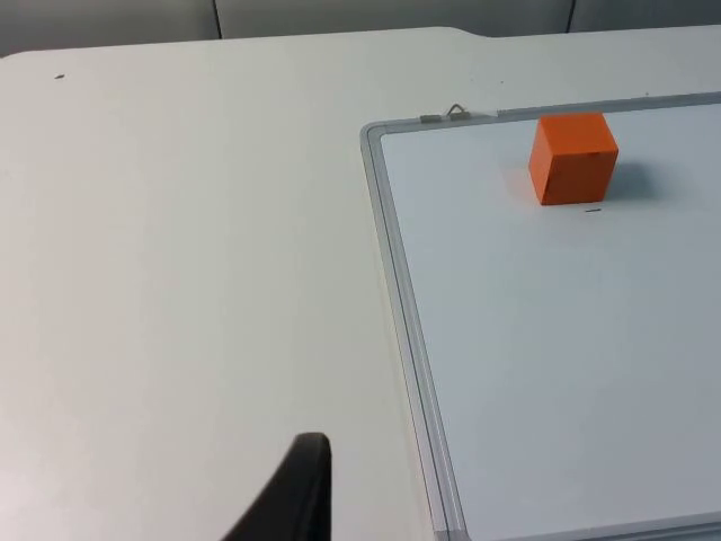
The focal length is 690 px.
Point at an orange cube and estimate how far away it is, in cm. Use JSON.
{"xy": [575, 152], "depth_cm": 50.7}
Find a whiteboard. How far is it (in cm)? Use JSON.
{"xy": [571, 318], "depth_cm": 47.4}
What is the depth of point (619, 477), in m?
0.398
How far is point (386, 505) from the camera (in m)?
0.393
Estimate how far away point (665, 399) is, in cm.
43.1
